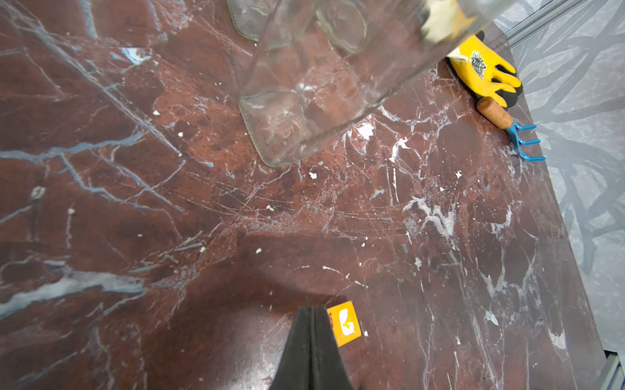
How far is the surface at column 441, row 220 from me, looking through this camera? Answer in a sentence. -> As far as I can tell, the surface at column 441, row 220 is 23.7cm from the camera.
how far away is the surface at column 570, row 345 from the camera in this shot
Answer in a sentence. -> Looking through the camera, the surface at column 570, row 345 is about 34.2cm away.
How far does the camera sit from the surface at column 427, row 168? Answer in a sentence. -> The estimated depth of the surface at column 427, row 168 from the camera is 24.7cm.
